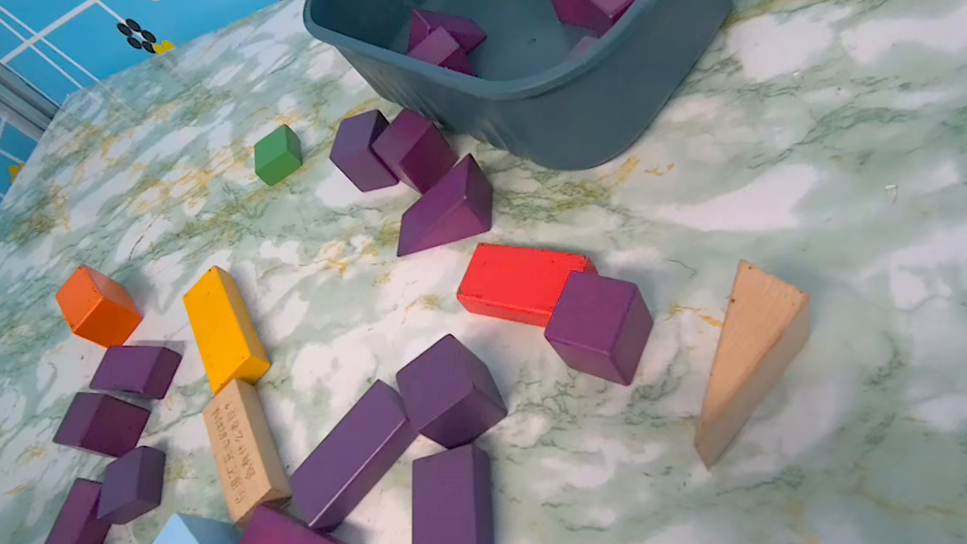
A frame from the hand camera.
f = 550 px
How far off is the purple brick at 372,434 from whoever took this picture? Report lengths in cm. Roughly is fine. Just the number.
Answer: 24
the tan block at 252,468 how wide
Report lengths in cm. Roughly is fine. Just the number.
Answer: 3
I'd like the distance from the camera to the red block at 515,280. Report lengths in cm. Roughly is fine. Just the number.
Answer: 25
